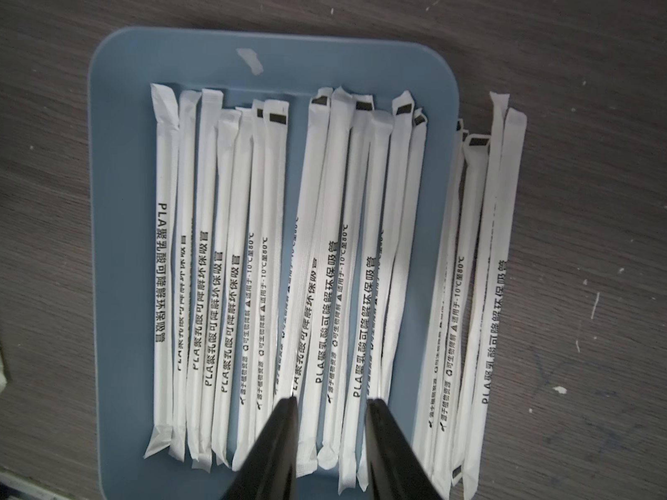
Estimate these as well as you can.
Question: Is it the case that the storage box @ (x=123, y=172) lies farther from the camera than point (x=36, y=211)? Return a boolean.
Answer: False

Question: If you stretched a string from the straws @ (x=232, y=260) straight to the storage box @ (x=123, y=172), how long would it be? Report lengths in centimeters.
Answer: 7.3 centimeters

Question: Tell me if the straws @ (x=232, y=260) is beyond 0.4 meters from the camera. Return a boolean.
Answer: False

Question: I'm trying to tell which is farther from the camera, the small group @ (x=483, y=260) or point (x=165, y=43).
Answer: The small group @ (x=483, y=260)

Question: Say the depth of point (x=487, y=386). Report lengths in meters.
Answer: 0.181 meters

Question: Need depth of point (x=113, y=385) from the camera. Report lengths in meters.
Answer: 0.166 meters

